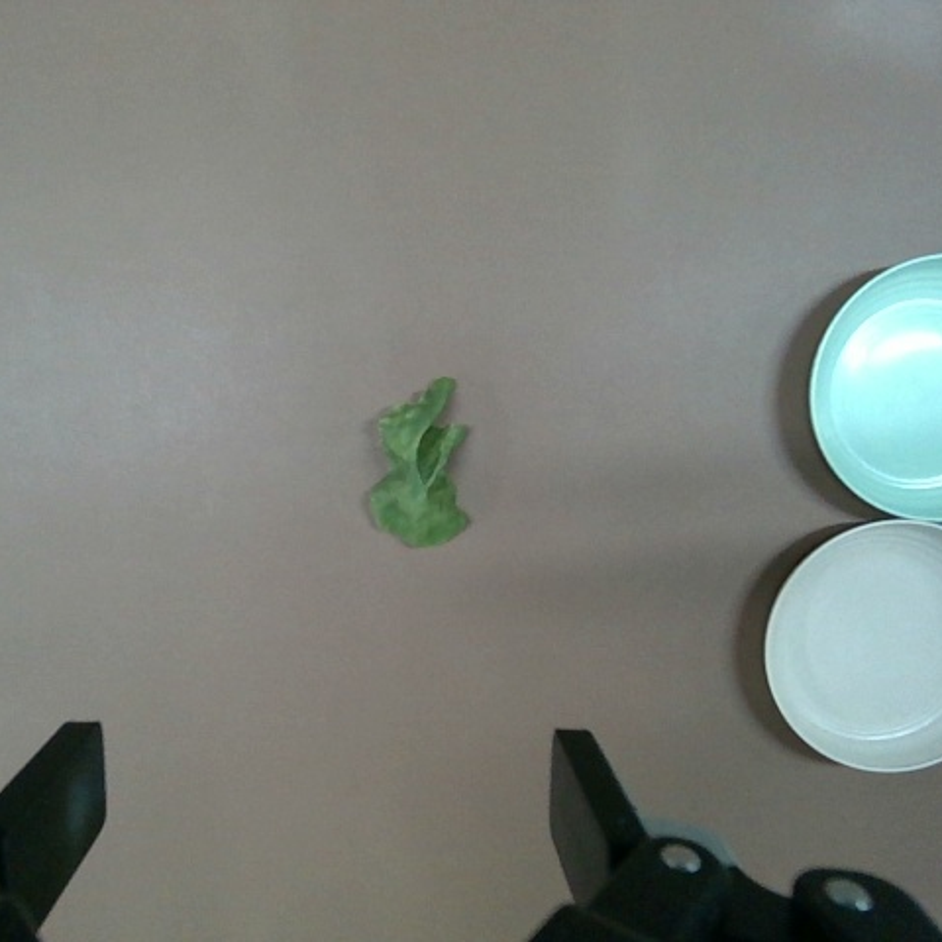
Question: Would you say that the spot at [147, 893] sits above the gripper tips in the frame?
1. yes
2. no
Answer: 2.

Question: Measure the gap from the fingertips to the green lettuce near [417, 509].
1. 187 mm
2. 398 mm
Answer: 2.

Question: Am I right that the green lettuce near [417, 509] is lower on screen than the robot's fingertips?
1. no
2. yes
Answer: 1.

